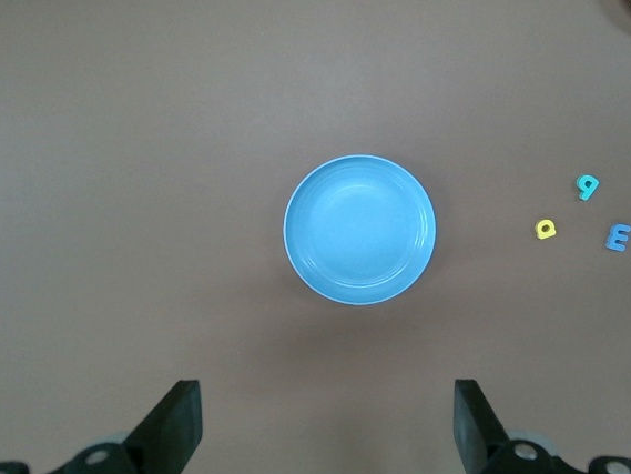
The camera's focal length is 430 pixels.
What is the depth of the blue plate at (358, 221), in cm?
55.8
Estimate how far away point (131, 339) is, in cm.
59.2
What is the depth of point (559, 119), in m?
0.569
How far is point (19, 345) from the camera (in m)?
0.588
